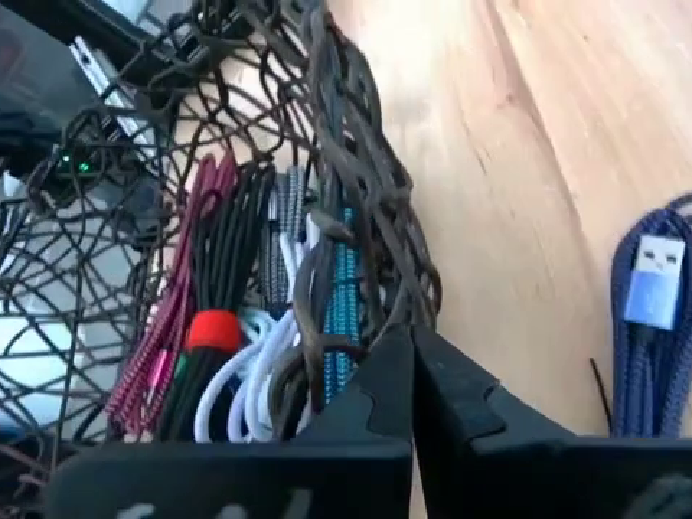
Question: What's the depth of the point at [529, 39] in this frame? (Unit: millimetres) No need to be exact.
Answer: 229 millimeters

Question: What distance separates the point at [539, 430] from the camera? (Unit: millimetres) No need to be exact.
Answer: 59 millimeters

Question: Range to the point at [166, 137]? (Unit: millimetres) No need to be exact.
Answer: 493 millimeters

